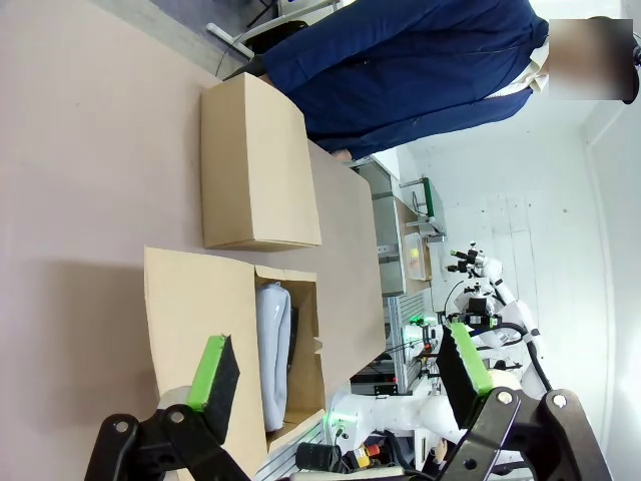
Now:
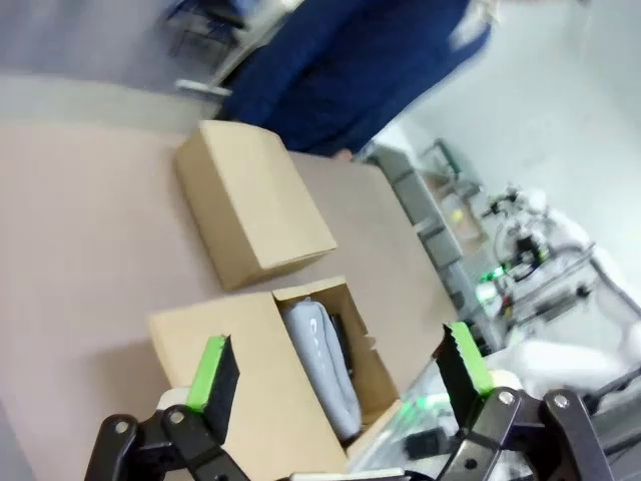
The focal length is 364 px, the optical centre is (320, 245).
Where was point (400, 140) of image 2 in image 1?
[392, 163]
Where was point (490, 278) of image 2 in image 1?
[420, 323]
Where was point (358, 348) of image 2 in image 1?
[302, 347]
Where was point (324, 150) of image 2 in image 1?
[327, 144]
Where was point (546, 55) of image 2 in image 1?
[553, 142]
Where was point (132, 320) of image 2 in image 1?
[108, 242]
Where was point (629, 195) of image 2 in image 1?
[577, 297]
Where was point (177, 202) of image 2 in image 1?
[189, 140]
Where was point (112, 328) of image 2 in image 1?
[86, 244]
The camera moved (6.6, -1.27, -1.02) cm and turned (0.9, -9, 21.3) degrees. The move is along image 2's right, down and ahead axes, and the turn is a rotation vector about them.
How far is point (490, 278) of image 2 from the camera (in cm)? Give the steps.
Match in image 1: (420, 323)
Lens distortion: too large to triangulate
Depth ≈ 211.9 cm
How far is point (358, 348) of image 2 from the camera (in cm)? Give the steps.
Match in image 1: (302, 347)
Lens distortion: small
Without the rotation = (302, 347) rotated by (-0.9, 9, -21.3) degrees = (398, 343)
Parallax in x = 398 − 358 = 40 px
Pixels from centre = 398 − 320 = 78 px
Depth = (focal length × move right − pixels from centre × move ahead) ÷ parallax = (364 × 6.6 − 78 × (-1.02)) ÷ 40 = (2402.4 − (-79.56)) ÷ 40 = 2481.96 ÷ 40 = 62.0 cm
